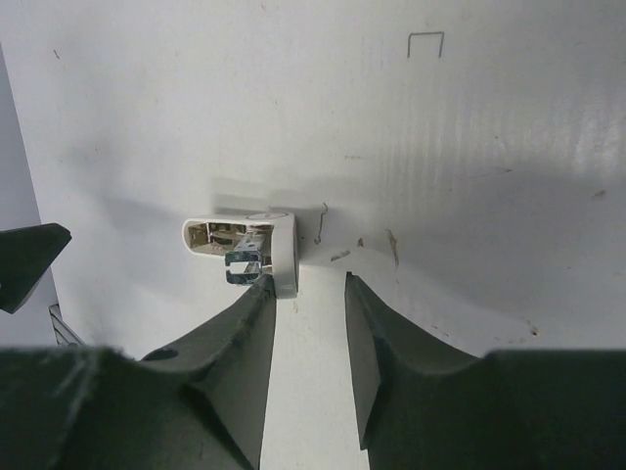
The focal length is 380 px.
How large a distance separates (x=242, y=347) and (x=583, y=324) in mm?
102

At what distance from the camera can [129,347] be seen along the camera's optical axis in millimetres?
408

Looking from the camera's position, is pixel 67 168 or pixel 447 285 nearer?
pixel 447 285

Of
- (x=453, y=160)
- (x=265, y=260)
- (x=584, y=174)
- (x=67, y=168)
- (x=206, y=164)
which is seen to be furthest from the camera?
(x=67, y=168)

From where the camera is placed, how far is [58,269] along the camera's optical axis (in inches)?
22.02

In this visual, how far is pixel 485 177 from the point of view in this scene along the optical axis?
0.409 ft

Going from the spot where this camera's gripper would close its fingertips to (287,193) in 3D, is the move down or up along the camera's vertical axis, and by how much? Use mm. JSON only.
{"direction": "up", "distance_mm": 40}

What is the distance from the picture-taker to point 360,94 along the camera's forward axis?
15.0cm

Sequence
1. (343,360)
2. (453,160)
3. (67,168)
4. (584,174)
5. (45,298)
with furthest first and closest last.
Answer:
(45,298)
(67,168)
(343,360)
(453,160)
(584,174)

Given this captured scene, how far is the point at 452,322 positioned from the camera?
144mm

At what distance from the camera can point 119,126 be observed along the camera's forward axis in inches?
12.14

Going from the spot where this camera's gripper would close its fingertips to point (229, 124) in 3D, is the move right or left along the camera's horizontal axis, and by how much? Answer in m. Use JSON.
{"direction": "left", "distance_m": 0.046}

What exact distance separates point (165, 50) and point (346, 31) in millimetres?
145

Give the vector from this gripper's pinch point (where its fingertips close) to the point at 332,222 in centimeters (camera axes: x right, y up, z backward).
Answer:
(0.9, 2.4, -2.5)

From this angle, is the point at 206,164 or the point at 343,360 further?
the point at 206,164

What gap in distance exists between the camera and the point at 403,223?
0.149 meters

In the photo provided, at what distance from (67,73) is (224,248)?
0.300 meters

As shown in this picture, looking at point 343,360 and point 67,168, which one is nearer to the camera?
point 343,360

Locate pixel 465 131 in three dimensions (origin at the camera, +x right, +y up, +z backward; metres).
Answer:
(0.050, 0.035, -0.126)

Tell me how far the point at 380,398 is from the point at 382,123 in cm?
10.3

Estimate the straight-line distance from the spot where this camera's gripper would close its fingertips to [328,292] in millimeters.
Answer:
38

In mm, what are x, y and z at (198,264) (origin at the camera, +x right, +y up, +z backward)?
(-82, -19, -266)

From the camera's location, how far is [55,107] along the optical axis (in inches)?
16.21

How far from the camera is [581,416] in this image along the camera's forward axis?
0.101 feet

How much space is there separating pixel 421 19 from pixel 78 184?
40.5cm

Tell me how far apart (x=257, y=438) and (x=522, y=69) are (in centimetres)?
13.3

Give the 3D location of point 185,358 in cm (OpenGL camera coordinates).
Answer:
(-2.3, -2.2, -6.9)
